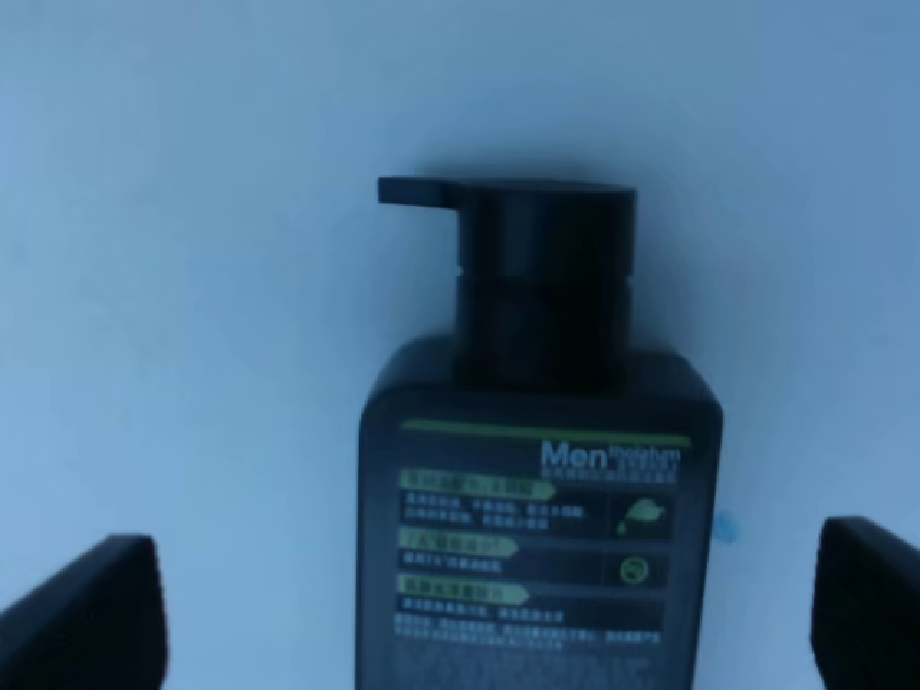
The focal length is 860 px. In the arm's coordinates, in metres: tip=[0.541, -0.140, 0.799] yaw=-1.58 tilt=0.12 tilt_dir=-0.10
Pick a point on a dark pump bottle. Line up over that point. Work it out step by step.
Dark pump bottle: at (541, 456)
Spot straight below the gripper: (482, 478)
Error right in the image ≈ 0.011 m
Error up in the image ≈ 0.004 m
Image right, in the arm's axes = (cos(yaw), sin(yaw)) = (cos(-1.58), sin(-1.58)) = (-0.009, -1.000)
Image up, in the arm's axes = (-sin(yaw), cos(yaw)) = (1.000, -0.009)
Move = error right × image right + error up × image up = 0.011 × (-0.009, -1.000) + 0.004 × (1.000, -0.009) = (0.004, -0.011) m
Target = tip + move = (0.541, -0.140) + (0.004, -0.011) = (0.545, -0.151) m
Length of the move = √(0.004² + (-0.011)²) = 0.012 m
Already lined up (within 0.02 m)? 0.012 < 0.02, so yes
